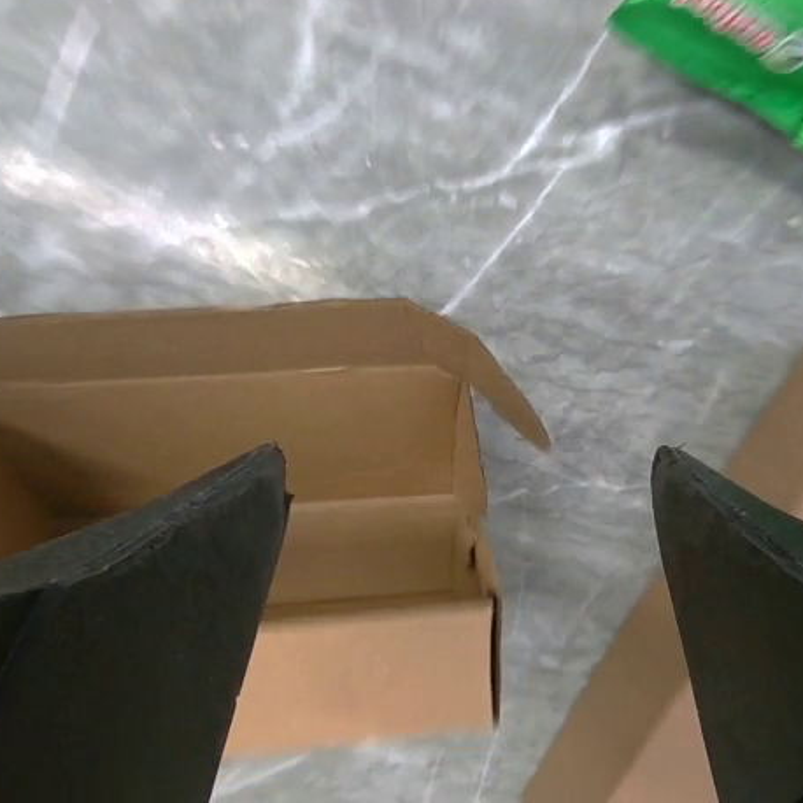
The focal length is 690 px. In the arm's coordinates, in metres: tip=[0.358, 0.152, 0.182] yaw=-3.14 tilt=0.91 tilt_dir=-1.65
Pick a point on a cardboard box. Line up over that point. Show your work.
Cardboard box: at (79, 416)
Spot straight below the gripper: (450, 433)
Offset right in the image ≈ -0.130 m
Offset up in the image ≈ 0.008 m
Image right, in the arm's axes = (cos(yaw), sin(yaw)) = (cos(-3.14), sin(-3.14)) = (-1.000, -0.002)
Image up, in the arm's axes = (-sin(yaw), cos(yaw)) = (0.002, -1.000)
Move = offset right × image right + offset up × image up = -0.130 × (-1.000, -0.002) + 0.008 × (0.002, -1.000) = (0.130, -0.008) m
Goal = tip + move = (0.358, 0.152) + (0.130, -0.008) = (0.488, 0.144) m
Length of the move = √(0.130² + (-0.008)²) = 0.130 m
Lined up before moving (within 0.02 m)? 0.130 ≥ 0.02, so no
